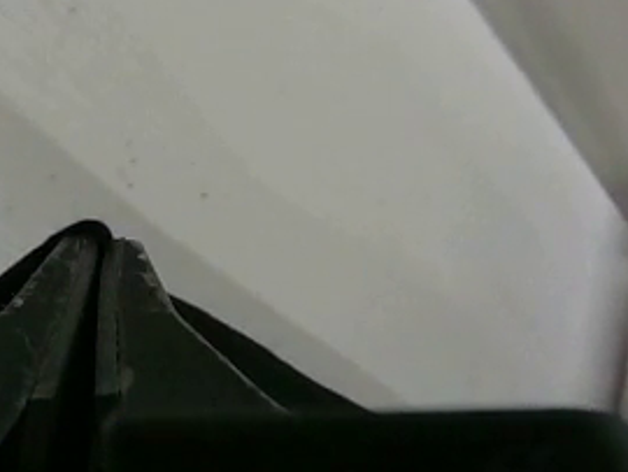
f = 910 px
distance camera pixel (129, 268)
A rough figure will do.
12 centimeters or so.
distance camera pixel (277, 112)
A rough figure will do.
39 centimeters or so.
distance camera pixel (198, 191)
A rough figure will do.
35 centimeters or so.
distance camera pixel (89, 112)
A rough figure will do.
30 centimeters or so.
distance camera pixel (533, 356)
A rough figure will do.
61 centimeters or so.
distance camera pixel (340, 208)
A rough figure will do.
43 centimeters or so.
